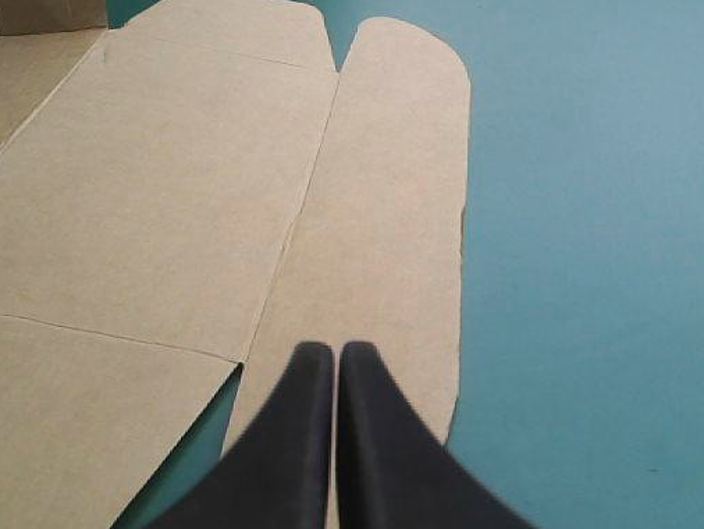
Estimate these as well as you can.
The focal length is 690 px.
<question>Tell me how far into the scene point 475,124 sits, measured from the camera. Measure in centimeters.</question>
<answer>47.1 centimeters</answer>
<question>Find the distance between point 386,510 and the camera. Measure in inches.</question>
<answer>2.9 inches</answer>
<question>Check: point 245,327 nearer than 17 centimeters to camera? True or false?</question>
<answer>false</answer>
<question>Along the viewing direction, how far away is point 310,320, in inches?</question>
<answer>13.6 inches</answer>
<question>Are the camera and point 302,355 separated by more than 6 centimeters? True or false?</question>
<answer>true</answer>
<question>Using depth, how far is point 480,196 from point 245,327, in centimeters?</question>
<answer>16.8 centimeters</answer>
